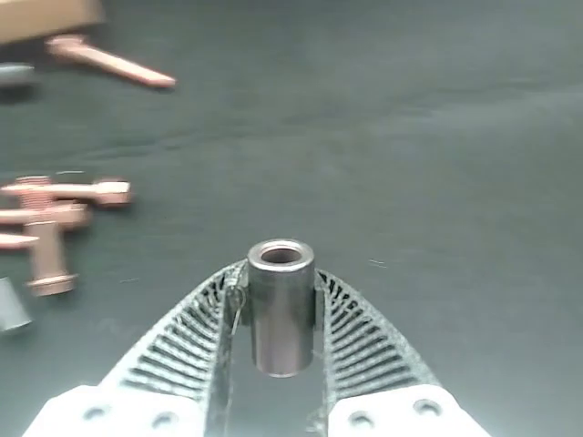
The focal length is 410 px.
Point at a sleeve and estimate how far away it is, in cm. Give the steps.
Position in the image: (281, 318)
Opposite edges: (250, 308), (315, 307)
Apparent size = √((315 − 250)² + (308 − 307)²) = 65 px
True size ≈ 1.9 cm
Depth = focal length × true size ÷ apparent size = 410 × 1.9 ÷ 65 = 12.0 cm
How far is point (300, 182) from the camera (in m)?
0.297
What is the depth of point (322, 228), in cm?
28.9
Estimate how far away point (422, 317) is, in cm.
27.8
